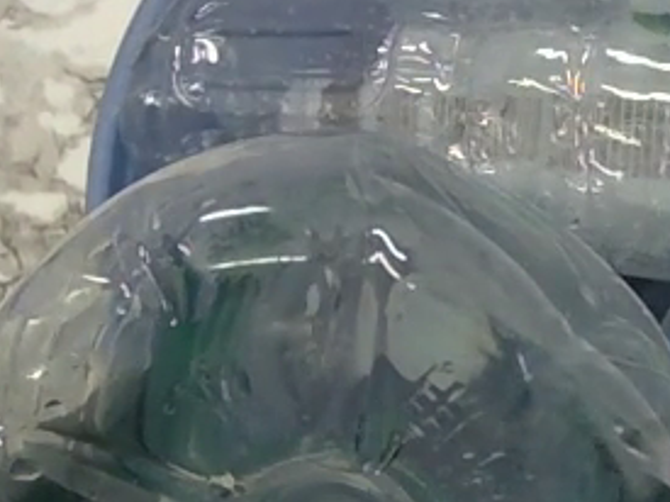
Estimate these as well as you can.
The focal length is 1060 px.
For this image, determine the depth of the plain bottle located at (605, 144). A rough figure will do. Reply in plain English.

The scene depth at the plain bottle located at (605, 144) is 234 millimetres.

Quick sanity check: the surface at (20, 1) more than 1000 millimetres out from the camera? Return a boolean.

false

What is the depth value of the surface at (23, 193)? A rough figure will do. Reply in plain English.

The range from the camera to the surface at (23, 193) is 596 millimetres.

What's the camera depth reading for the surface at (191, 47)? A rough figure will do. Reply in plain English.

The scene depth at the surface at (191, 47) is 265 millimetres.

